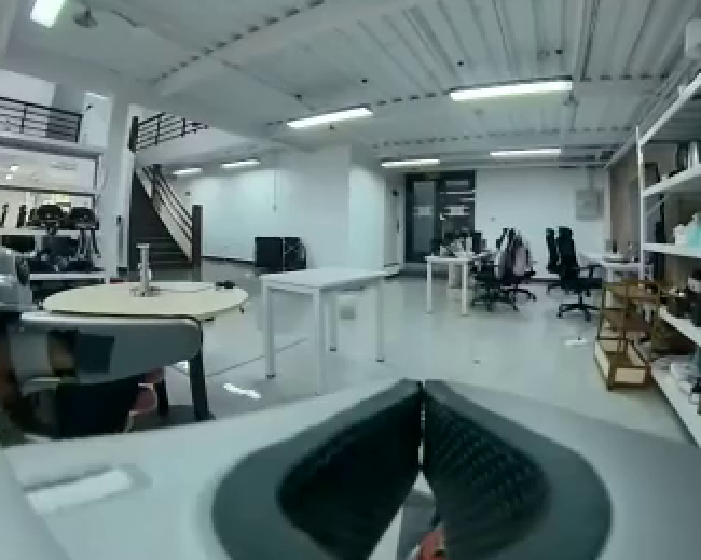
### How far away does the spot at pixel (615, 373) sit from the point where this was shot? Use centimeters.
Depth: 179.1 centimeters.

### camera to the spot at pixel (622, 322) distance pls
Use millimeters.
Around 1904 millimeters.

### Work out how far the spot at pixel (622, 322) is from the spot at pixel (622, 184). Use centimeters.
Best guess: 395.3 centimeters.

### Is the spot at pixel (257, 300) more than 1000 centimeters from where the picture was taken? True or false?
False.

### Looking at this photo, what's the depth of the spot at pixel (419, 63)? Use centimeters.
Its depth is about 286.9 centimeters.

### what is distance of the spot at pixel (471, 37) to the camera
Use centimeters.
Roughly 227.5 centimeters from the viewpoint.

